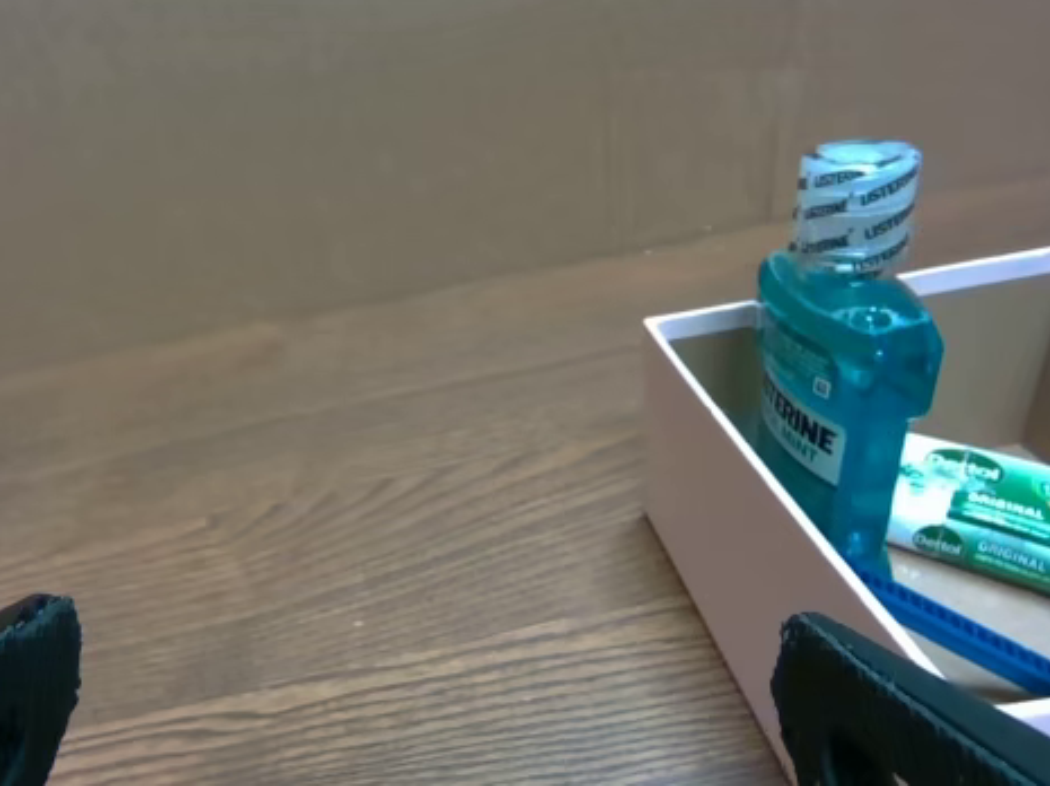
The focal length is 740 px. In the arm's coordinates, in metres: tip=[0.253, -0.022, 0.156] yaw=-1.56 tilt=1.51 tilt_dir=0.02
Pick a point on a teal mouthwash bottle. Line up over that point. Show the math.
Teal mouthwash bottle: at (852, 344)
Where the gripper would land: below the picture
Error right in the picture ≈ 0.122 m
Error up in the picture ≈ 0.128 m
Picture right, in the arm's axes = (cos(yaw), sin(yaw)) = (cos(-1.56), sin(-1.56)) = (0.011, -1.000)
Picture up, in the arm's axes = (-sin(yaw), cos(yaw)) = (1.000, 0.011)
Move = error right × picture right + error up × picture up = 0.122 × (0.011, -1.000) + 0.128 × (1.000, 0.011) = (0.129, -0.121) m
Goal = tip + move = (0.253, -0.022) + (0.129, -0.121) = (0.382, -0.143) m
Length of the move = √(0.129² + (-0.121)²) = 0.177 m
Lined up already (within 0.02 m)? 0.177 ≥ 0.02, so no
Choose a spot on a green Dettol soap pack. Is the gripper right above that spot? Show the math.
Green Dettol soap pack: at (1026, 522)
Where the gripper would land: below the picture
Error right in the picture ≈ 0.209 m
Error up in the picture ≈ 0.145 m
Picture right, in the arm's axes = (cos(yaw), sin(yaw)) = (cos(-1.56), sin(-1.56)) = (0.011, -1.000)
Picture up, in the arm's axes = (-sin(yaw), cos(yaw)) = (1.000, 0.011)
Move = error right × picture right + error up × picture up = 0.209 × (0.011, -1.000) + 0.145 × (1.000, 0.011) = (0.147, -0.207) m
Goal = tip + move = (0.253, -0.022) + (0.147, -0.207) = (0.400, -0.229) m
Length of the move = √(0.147² + (-0.207)²) = 0.254 m
Lined up (within 0.02 m)? 0.254 ≥ 0.02, so no
